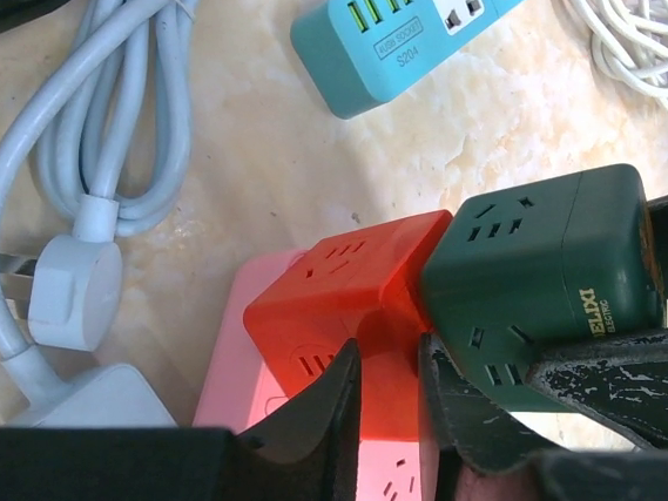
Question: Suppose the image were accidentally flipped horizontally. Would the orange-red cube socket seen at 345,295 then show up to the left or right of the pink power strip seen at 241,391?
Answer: left

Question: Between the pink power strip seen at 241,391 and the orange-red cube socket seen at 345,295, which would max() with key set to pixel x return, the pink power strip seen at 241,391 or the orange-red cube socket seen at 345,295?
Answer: the orange-red cube socket

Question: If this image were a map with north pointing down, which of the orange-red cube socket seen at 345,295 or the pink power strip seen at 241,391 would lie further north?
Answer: the pink power strip

